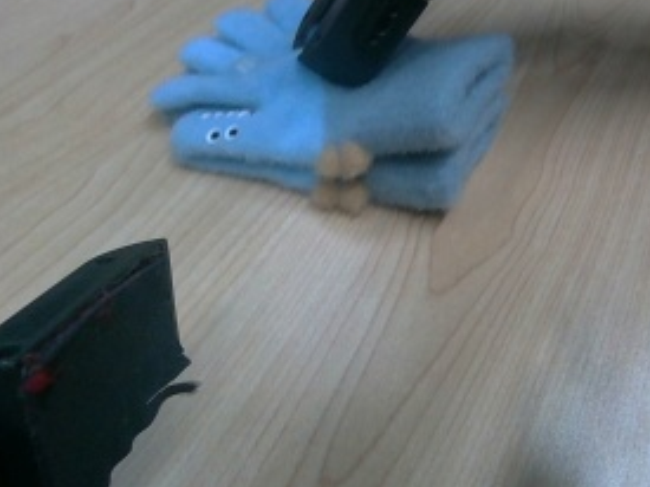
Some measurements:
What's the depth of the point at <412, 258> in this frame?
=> 15.4 cm
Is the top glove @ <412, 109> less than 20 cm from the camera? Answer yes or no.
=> Yes
